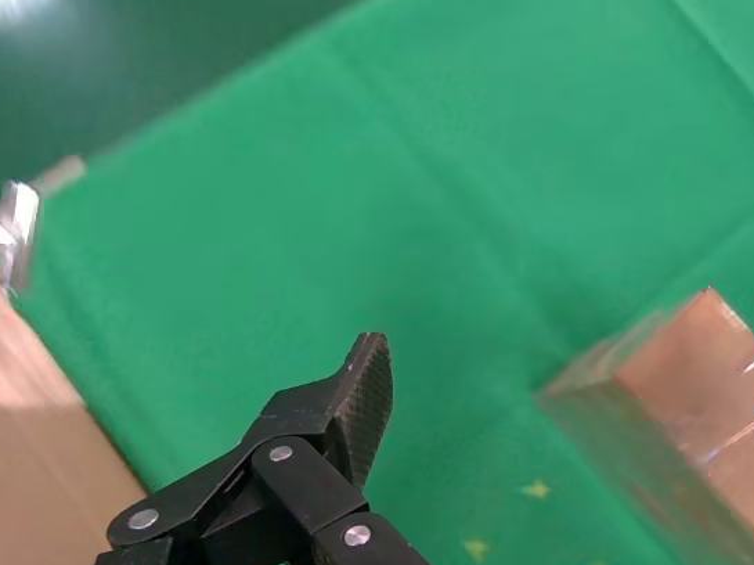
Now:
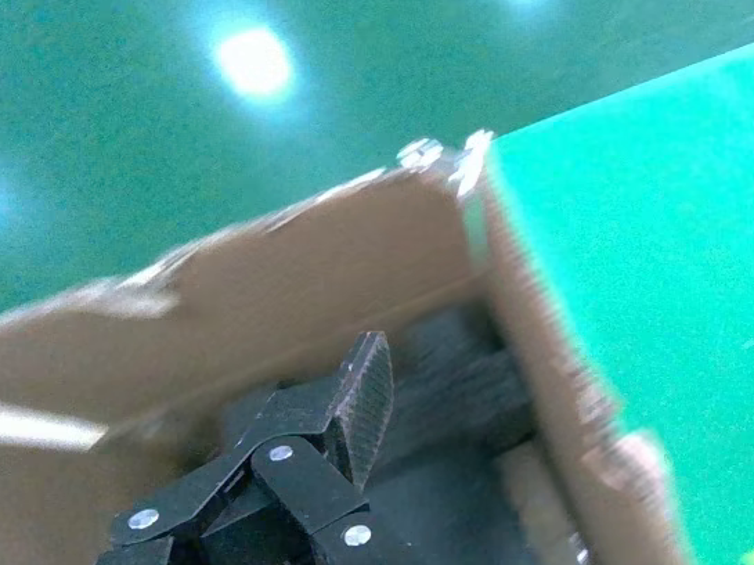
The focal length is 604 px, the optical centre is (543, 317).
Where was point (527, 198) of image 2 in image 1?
[89, 266]
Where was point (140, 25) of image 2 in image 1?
out of view
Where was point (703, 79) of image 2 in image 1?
[290, 67]
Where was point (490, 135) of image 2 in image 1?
[25, 190]
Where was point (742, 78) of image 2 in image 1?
[338, 57]
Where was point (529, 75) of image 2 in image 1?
[63, 98]
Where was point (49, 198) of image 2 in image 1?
out of view
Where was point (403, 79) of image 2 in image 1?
out of view
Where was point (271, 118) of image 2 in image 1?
out of view
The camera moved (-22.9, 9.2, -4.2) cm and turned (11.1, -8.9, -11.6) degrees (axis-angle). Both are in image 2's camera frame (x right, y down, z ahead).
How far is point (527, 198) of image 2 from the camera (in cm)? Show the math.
Same point in image 1: (89, 266)
Lens distortion: small
Without the rotation = (89, 266) rotated by (-11.1, 8.9, 11.6) degrees = (231, 310)
Disparity in x = 231 - 527 = -296 px
Pixels from centre = 231 - 543 = -312 px
Depth = (focal length * move right - pixels from centre * move ahead) / disparity = (604 * (-22.9) - (-312) * (-4.2)) / (-296) = (-13831.6 - 1310.4) / (-296) = -15142 / (-296) = 51.2 cm
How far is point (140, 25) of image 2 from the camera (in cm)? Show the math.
Same point in image 1: out of view, so can't triangulate
Estimated depth: about 55.6 cm
